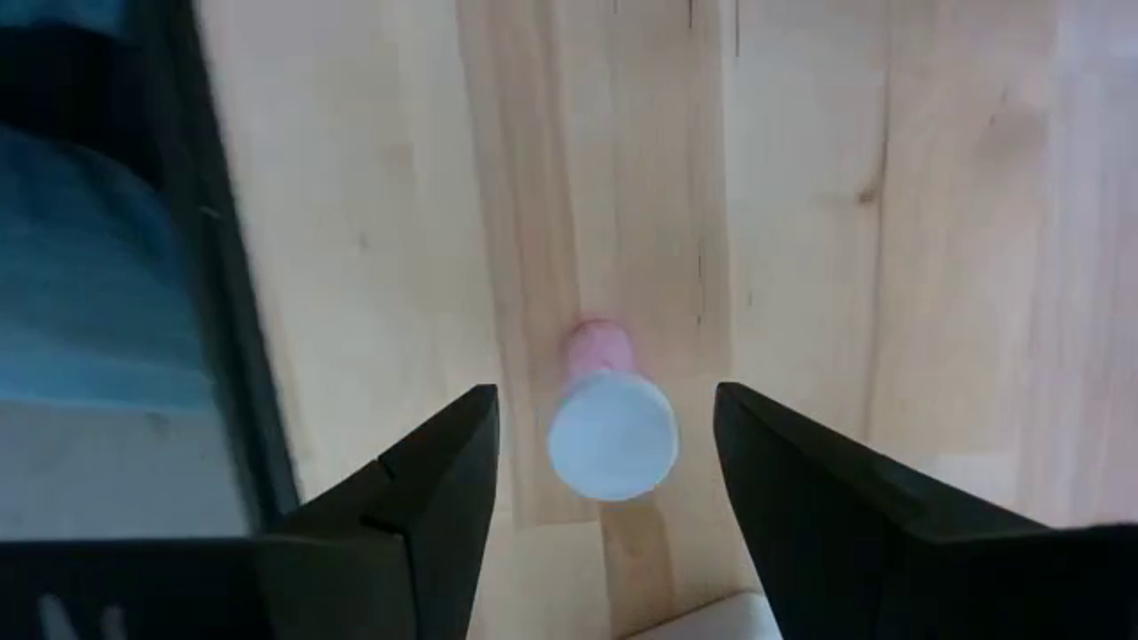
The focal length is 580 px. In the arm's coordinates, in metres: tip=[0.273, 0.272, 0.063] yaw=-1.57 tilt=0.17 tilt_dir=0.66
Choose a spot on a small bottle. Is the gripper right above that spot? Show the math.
Small bottle: at (609, 427)
Where the gripper would land: (620, 400)
Error right in the picture ≈ -0.002 m
Error up in the picture ≈ -0.005 m
Picture right, in the arm's axes = (cos(yaw), sin(yaw)) = (cos(-1.57), sin(-1.57)) = (0.001, -1.000)
Picture up, in the arm's axes = (-sin(yaw), cos(yaw)) = (1.000, 0.001)
Move = error right × picture right + error up × picture up = -0.002 × (0.001, -1.000) + (-0.005) × (1.000, 0.001) = (-0.005, 0.002) m
New position = tip + move = (0.273, 0.272) + (-0.005, 0.002) = (0.268, 0.274) m
Length of the move = √((-0.005)² + 0.002²) = 0.005 m
Lined up (within 0.02 m)? 0.005 < 0.02, so yes
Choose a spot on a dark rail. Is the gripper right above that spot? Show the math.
Dark rail: at (216, 267)
Where the gripper would land: (620, 400)
Error right in the picture ≈ -0.122 m
Error up in the picture ≈ 0.018 m
Picture right, in the arm's axes = (cos(yaw), sin(yaw)) = (cos(-1.57), sin(-1.57)) = (0.001, -1.000)
Picture up, in the arm's axes = (-sin(yaw), cos(yaw)) = (1.000, 0.001)
Move = error right × picture right + error up × picture up = -0.122 × (0.001, -1.000) + 0.018 × (1.000, 0.001) = (0.018, 0.122) m
New position = tip + move = (0.273, 0.272) + (0.018, 0.122) = (0.291, 0.394) m
Length of the move = √(0.018² + 0.122²) = 0.123 m
Lined up (within 0.02 m)? 0.123 ≥ 0.02, so no
